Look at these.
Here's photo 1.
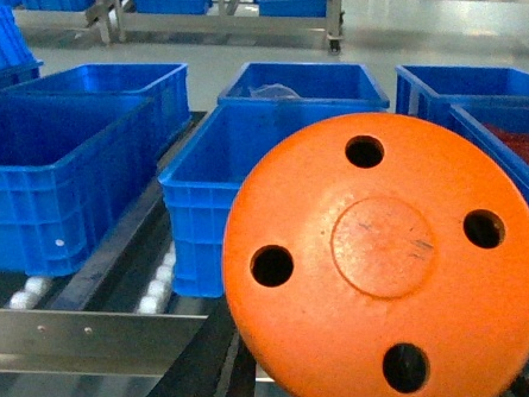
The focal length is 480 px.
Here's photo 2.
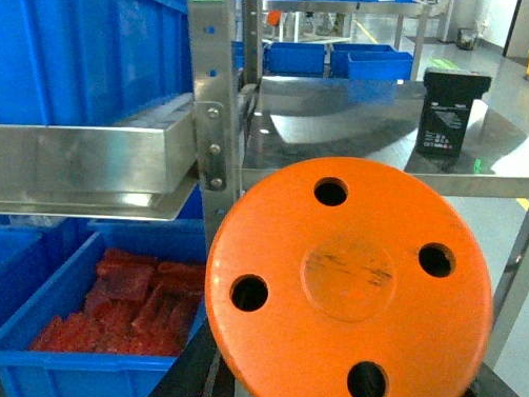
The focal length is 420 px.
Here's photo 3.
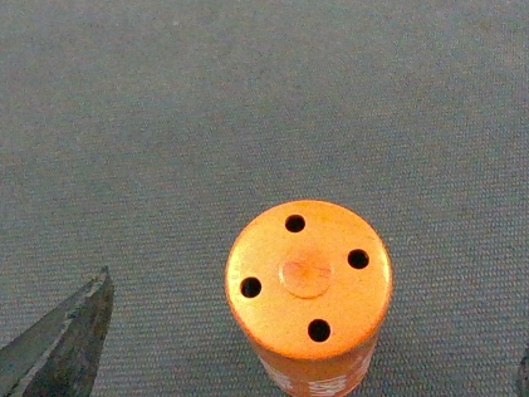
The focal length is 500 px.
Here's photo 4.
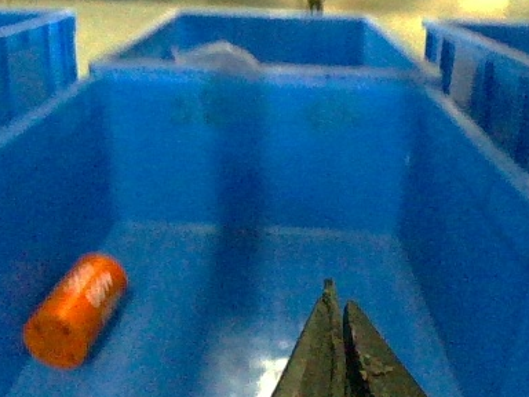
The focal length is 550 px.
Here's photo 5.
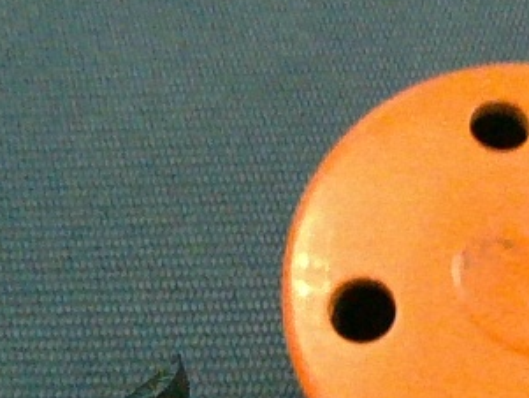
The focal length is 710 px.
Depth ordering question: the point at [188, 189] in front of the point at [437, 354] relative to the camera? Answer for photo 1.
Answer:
no
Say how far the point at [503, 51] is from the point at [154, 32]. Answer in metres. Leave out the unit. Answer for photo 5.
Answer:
0.087
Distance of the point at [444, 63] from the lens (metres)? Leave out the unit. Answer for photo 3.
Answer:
0.282
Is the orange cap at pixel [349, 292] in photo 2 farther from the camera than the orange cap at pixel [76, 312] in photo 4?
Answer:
no
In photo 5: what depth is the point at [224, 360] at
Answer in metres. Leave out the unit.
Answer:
0.141
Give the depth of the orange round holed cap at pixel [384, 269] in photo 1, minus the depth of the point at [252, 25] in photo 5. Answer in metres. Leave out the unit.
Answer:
-0.118
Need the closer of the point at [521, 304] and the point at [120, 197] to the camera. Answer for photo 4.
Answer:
point at [521, 304]
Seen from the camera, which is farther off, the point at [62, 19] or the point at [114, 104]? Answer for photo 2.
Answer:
point at [114, 104]
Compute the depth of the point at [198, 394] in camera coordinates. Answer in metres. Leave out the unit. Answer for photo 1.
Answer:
0.068
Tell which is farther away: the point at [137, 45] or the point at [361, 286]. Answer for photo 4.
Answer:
point at [137, 45]
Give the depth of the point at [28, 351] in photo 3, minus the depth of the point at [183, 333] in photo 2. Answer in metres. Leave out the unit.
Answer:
-0.794
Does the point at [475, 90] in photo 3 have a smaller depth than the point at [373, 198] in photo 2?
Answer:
no
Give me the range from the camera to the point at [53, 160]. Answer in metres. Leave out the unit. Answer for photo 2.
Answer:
0.434
